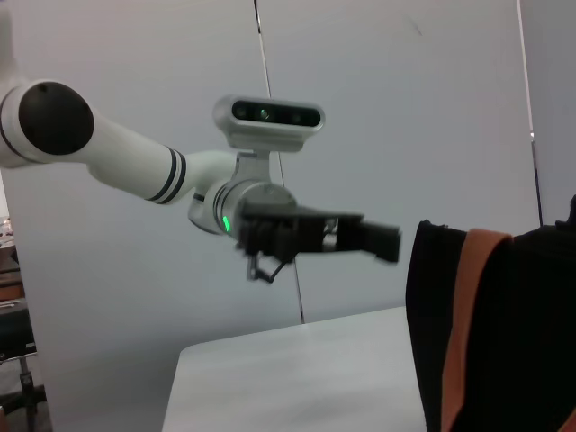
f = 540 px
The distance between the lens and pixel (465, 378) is 11.2 inches.
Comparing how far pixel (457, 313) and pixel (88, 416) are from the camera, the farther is pixel (88, 416).
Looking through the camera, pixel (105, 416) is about 33.2 inches away.
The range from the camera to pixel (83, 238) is 32.1 inches.
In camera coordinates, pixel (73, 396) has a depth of 32.8 inches.
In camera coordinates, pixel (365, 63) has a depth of 33.8 inches.
